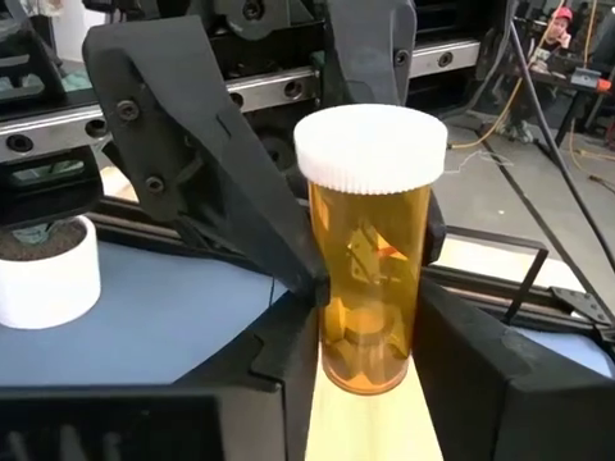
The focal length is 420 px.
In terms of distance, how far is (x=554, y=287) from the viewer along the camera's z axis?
0.544 metres

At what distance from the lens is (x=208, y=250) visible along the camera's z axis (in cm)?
50.7

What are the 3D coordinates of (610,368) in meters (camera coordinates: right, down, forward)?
(0.345, 0.157, 0.451)

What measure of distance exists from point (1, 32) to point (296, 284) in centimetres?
9.8

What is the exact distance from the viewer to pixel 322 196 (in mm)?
73

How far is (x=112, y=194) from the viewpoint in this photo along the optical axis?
587 millimetres

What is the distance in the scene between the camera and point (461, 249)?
2.083 feet

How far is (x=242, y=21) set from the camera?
0.124 meters

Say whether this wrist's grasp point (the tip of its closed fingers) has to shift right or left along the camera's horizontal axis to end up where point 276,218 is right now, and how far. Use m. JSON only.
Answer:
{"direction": "left", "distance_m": 0.023}

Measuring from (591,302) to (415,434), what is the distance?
0.369 m

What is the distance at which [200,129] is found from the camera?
97mm

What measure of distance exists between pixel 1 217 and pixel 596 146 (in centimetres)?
490.2

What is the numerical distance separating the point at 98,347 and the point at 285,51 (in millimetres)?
351

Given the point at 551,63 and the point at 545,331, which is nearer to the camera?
the point at 545,331

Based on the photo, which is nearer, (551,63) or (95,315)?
(95,315)

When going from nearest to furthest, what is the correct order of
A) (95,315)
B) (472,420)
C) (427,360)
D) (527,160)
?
(472,420) → (427,360) → (95,315) → (527,160)

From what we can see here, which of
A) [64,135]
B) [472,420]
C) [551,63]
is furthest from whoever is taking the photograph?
[551,63]

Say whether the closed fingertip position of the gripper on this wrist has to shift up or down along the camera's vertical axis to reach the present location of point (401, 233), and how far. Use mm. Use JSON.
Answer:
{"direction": "up", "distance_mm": 17}

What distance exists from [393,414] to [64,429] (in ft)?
1.054

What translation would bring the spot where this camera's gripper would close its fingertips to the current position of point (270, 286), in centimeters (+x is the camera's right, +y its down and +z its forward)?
(-5.9, 4.7, 38.2)

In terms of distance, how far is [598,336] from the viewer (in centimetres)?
47.7

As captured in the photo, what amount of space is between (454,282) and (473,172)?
9.907 feet

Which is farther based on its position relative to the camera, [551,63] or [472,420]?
[551,63]

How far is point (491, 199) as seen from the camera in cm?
285.2

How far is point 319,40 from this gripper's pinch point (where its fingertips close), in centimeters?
8.6

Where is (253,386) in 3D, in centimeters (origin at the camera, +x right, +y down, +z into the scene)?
(-0.7, 2.1, 5.6)

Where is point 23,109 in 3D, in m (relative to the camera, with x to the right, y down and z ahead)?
(-0.080, -0.034, 0.123)
